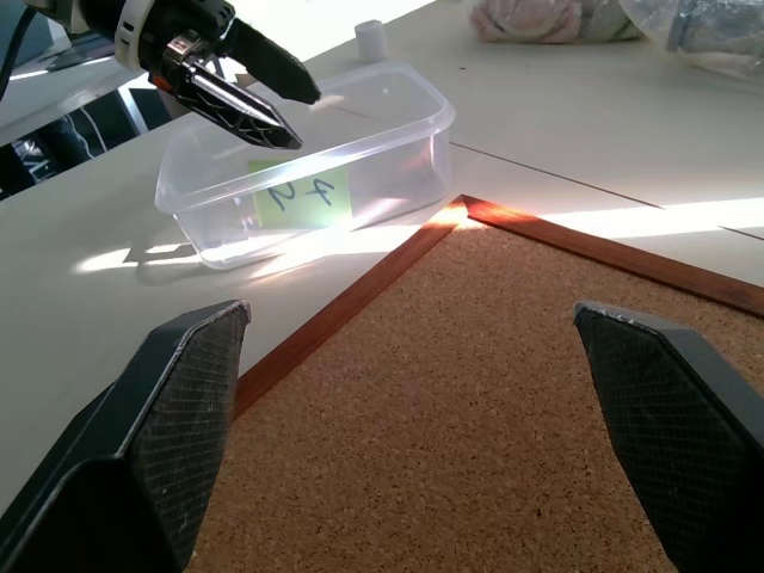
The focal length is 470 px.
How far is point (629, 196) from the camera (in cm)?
29.2
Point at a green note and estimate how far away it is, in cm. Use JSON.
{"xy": [314, 202], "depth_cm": 31.1}
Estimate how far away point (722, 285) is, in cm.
21.6
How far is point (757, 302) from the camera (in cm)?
20.5
